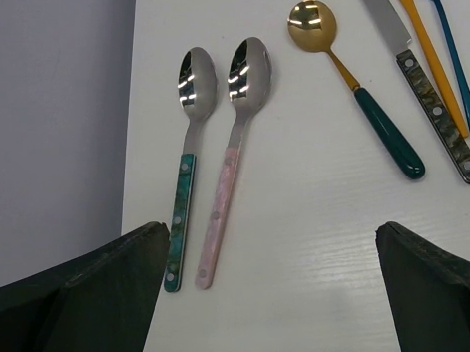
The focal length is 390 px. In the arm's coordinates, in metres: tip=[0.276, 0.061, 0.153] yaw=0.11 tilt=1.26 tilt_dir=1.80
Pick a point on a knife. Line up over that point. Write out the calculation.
Knife: pixel (407, 69)
Going straight down, the gripper lands at: (346, 272)
Error right in the picture ≈ 0.059 m
Error up in the picture ≈ 0.149 m
Picture right, in the arm's axes = (cos(yaw), sin(yaw)) = (cos(0.11), sin(0.11)) = (0.994, 0.110)
Picture up, in the arm's axes = (-sin(yaw), cos(yaw)) = (-0.110, 0.994)
Move = error right · picture right + error up · picture up = 0.059 · (0.994, 0.110) + 0.149 · (-0.110, 0.994) = (0.042, 0.155) m
Target = tip + move = (0.276, 0.061) + (0.042, 0.155) = (0.318, 0.216) m
Distance to move = √(0.042² + 0.155²) = 0.161 m
Lined up already (within 0.02 m)? 0.161 ≥ 0.02, so no
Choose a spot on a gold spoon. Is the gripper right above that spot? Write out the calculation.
Gold spoon: pixel (352, 78)
Going straight down, the gripper lands at: (346, 272)
Error right in the picture ≈ 0.016 m
Error up in the picture ≈ 0.152 m
Picture right, in the arm's axes = (cos(yaw), sin(yaw)) = (cos(0.11), sin(0.11)) = (0.994, 0.110)
Picture up, in the arm's axes = (-sin(yaw), cos(yaw)) = (-0.110, 0.994)
Move = error right · picture right + error up · picture up = 0.016 · (0.994, 0.110) + 0.152 · (-0.110, 0.994) = (-0.001, 0.153) m
Target = tip + move = (0.276, 0.061) + (-0.001, 0.153) = (0.275, 0.214) m
Distance to move = √((-0.001)² + 0.153²) = 0.153 m
Lined up (within 0.02 m)? 0.153 ≥ 0.02, so no
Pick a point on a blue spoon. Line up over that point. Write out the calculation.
Blue spoon: pixel (447, 40)
Going straight down, the gripper lands at: (346, 272)
Error right in the picture ≈ 0.090 m
Error up in the picture ≈ 0.171 m
Picture right, in the arm's axes = (cos(yaw), sin(yaw)) = (cos(0.11), sin(0.11)) = (0.994, 0.110)
Picture up, in the arm's axes = (-sin(yaw), cos(yaw)) = (-0.110, 0.994)
Move = error right · picture right + error up · picture up = 0.090 · (0.994, 0.110) + 0.171 · (-0.110, 0.994) = (0.071, 0.180) m
Target = tip + move = (0.276, 0.061) + (0.071, 0.180) = (0.347, 0.241) m
Distance to move = √(0.071² + 0.180²) = 0.193 m
Lined up already (within 0.02 m)? 0.193 ≥ 0.02, so no
